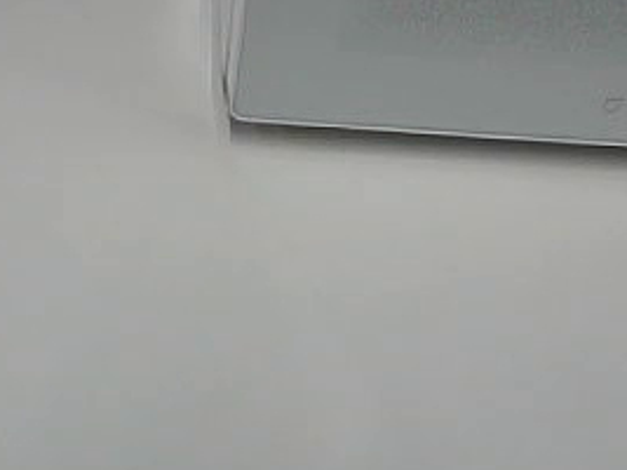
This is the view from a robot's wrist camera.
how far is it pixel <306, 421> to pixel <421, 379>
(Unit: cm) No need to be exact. 5 centimeters
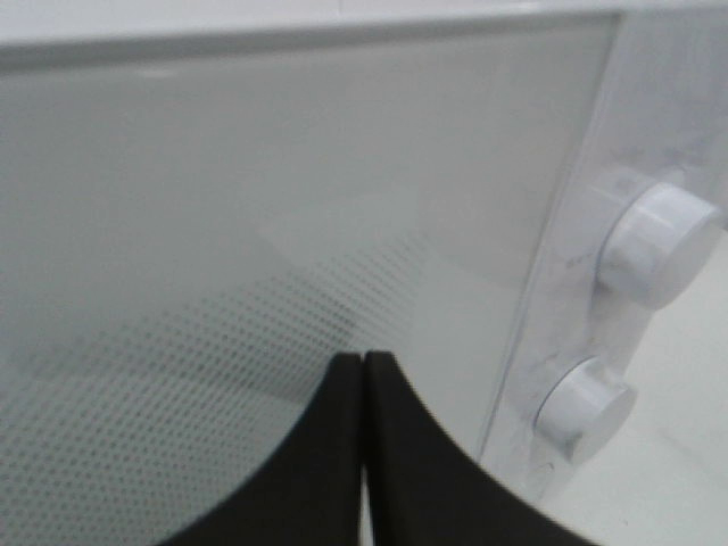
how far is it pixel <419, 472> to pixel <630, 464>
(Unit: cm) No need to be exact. 30 centimeters
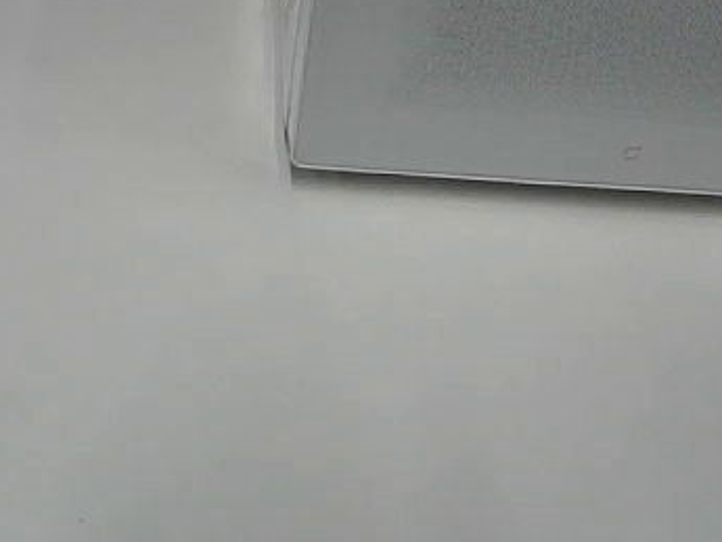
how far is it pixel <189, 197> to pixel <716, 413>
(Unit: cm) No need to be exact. 26 centimeters
